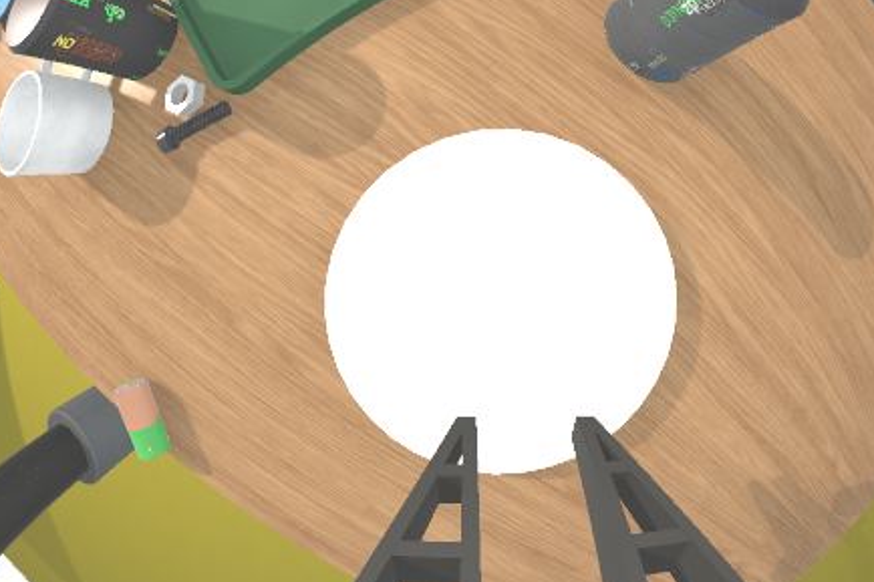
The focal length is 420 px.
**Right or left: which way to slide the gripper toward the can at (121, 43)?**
Left.

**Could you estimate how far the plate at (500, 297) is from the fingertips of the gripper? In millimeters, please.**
154 millimetres.

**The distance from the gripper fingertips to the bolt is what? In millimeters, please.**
274 millimetres.

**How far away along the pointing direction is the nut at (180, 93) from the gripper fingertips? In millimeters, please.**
190 millimetres.

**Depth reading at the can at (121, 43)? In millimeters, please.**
152 millimetres.

